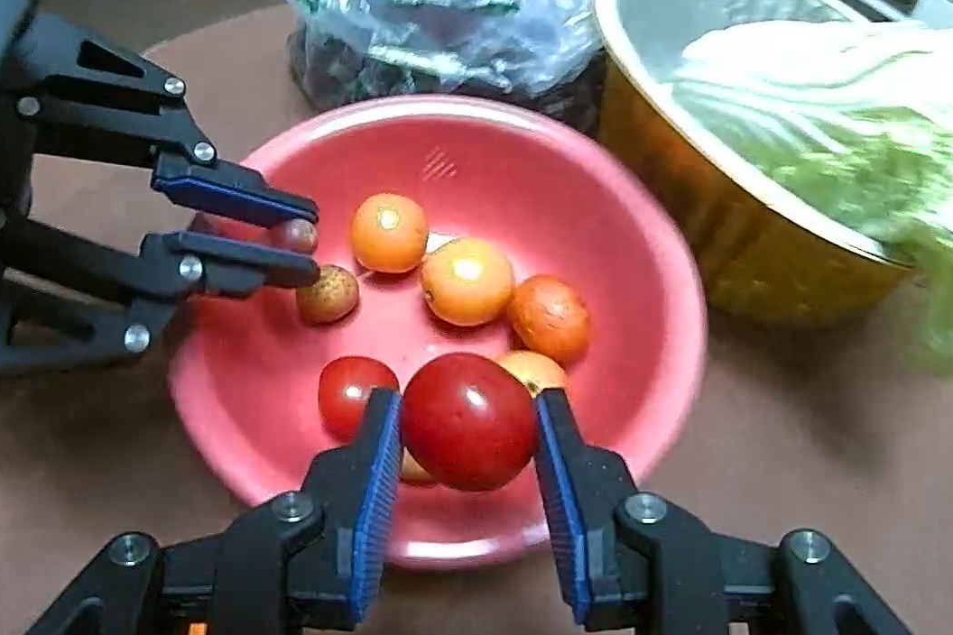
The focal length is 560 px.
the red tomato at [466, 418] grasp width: 3.0 centimeters
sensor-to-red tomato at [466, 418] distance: 10.6 centimeters
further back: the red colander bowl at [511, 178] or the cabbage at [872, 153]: The red colander bowl
